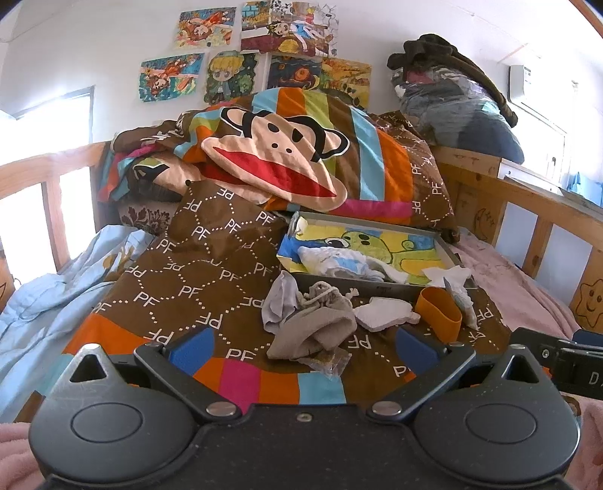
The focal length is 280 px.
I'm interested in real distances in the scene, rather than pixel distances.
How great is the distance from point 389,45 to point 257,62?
2.347 feet

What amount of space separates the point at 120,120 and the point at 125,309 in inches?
56.81

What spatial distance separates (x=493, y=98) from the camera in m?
0.952

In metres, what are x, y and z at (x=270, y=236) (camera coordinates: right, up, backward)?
(-0.073, 0.050, -0.595)

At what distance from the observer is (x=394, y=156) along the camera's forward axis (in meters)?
0.672

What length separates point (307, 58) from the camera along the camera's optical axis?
3.834 feet

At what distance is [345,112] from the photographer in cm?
77.2

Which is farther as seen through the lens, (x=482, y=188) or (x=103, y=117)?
(x=103, y=117)

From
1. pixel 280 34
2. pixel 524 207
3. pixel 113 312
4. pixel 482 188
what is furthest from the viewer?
pixel 280 34

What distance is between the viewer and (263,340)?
33.9 cm

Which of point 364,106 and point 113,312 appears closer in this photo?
point 113,312

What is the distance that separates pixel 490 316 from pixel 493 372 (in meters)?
0.428

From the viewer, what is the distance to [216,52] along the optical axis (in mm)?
1106

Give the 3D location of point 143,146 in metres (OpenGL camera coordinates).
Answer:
(-0.378, 0.263, -0.542)

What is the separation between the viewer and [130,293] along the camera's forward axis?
341 millimetres

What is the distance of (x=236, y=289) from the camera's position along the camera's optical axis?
420mm

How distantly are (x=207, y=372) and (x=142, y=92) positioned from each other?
154.6 centimetres

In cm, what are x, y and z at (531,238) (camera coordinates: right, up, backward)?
(59.4, 5.7, -56.0)

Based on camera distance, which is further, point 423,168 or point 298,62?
point 298,62

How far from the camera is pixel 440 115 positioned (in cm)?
98.7

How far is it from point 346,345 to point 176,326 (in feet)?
0.710

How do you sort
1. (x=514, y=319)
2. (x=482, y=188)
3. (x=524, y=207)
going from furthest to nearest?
1. (x=482, y=188)
2. (x=524, y=207)
3. (x=514, y=319)

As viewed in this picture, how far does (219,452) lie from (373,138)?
78.3 centimetres
